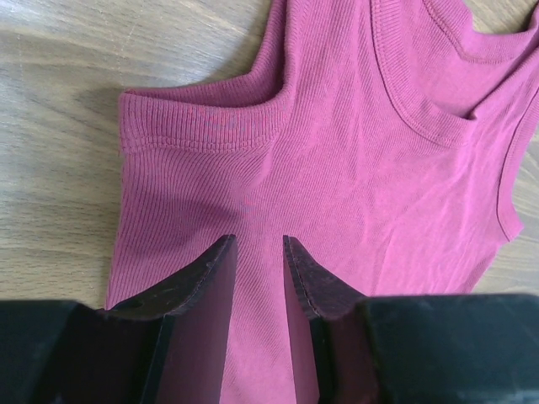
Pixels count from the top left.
From the wrist camera view, how far is the ribbed cloth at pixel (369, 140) from the fingertips?
100 mm
